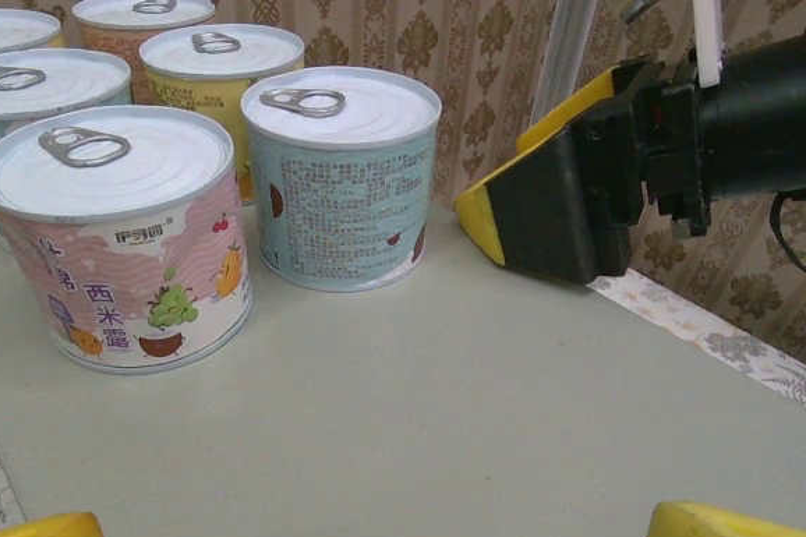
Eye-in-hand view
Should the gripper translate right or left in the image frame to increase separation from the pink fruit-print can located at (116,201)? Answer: right
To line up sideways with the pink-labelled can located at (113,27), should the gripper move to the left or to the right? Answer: left
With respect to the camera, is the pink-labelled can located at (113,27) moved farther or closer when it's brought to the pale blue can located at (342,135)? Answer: closer
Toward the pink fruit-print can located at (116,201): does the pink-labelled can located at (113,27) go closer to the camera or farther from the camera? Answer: closer
